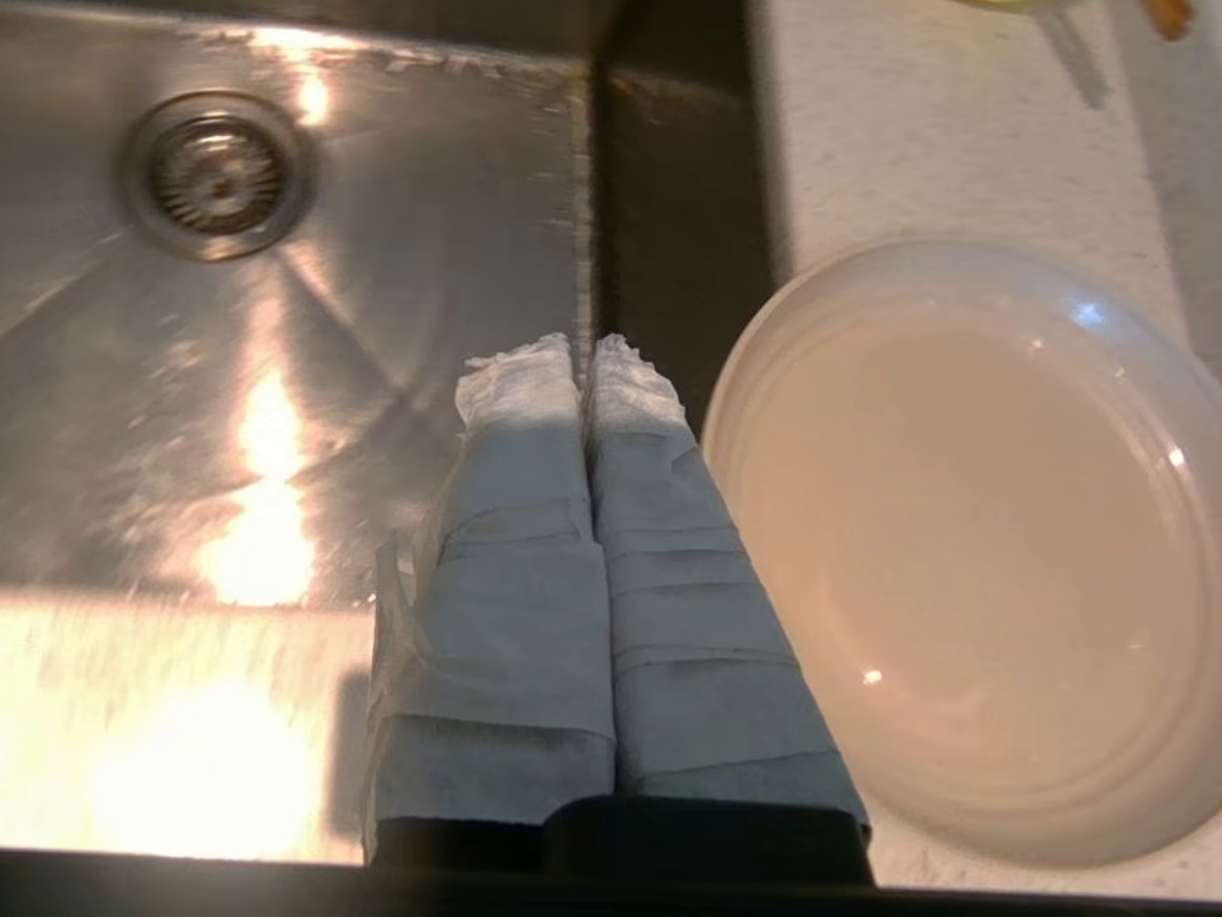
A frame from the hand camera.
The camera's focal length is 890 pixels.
Which half of the photo should I crop off to remove the drain @ x=214, y=163, left or right?
Answer: left
Were the photo reflected across its horizontal midline, where would the large white round plate @ x=985, y=457 end up, right or left?
Answer: right
If the camera were level and pointing due south, would the large white round plate @ x=985, y=457 be toward the east or west?
Answer: west
